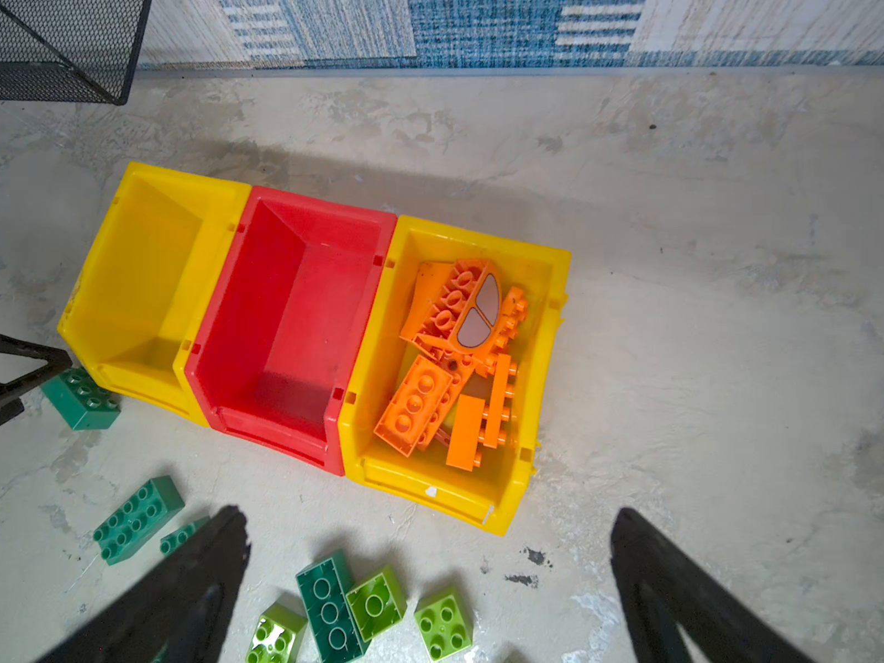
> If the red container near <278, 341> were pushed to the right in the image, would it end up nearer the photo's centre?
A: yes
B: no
A
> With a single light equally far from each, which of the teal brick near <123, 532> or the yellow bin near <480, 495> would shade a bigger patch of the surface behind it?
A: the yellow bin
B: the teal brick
A
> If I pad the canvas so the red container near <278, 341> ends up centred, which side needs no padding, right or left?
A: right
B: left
A
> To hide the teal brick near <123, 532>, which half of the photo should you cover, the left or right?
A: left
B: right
A
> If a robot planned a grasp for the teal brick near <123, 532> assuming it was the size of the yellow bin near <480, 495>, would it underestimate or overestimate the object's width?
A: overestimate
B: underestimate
A
